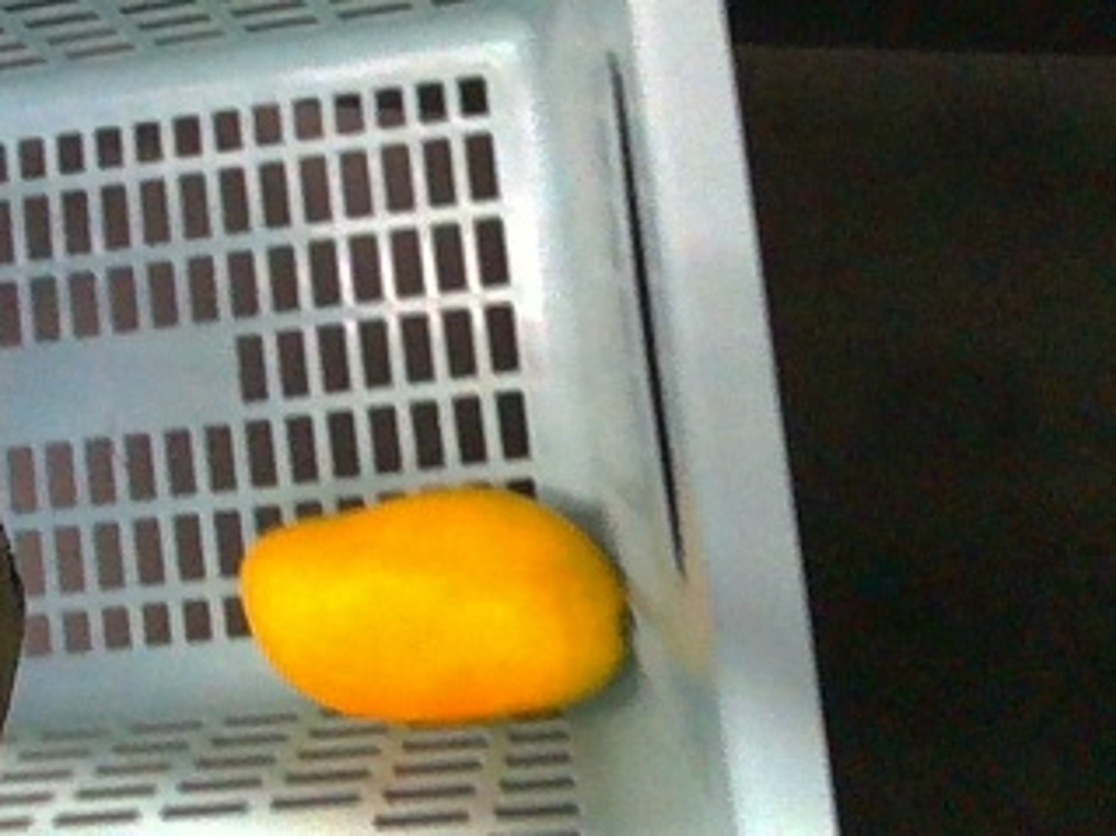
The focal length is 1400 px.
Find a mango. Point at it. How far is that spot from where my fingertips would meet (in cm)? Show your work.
Where the fingertips would meet: at (551, 538), depth ≈ 10.0 cm
Mango: at (432, 603), depth ≈ 37.4 cm
Forward = object depth - fingertip depth = 37.4 - 10.0 = 27.4 cm
Right of the fingertips ≈ -1.1 cm
Down from the fingertips ≈ 7.9 cm
Distance = √(forward² + right² + down²) = √(27.4² + (-1.1)² + 7.9²) = 28.5 cm
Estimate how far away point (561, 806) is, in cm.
33.2
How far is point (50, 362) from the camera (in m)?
0.454
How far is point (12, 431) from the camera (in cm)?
45.2
